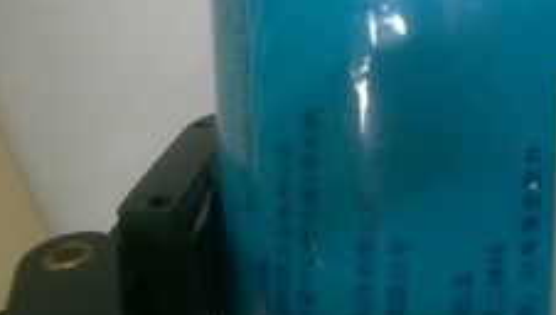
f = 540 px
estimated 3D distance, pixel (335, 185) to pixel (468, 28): 1 in
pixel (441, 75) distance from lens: 2 in
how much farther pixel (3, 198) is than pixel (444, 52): 7 in
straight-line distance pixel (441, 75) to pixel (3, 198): 9 in
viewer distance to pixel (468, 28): 2 in
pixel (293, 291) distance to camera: 3 in
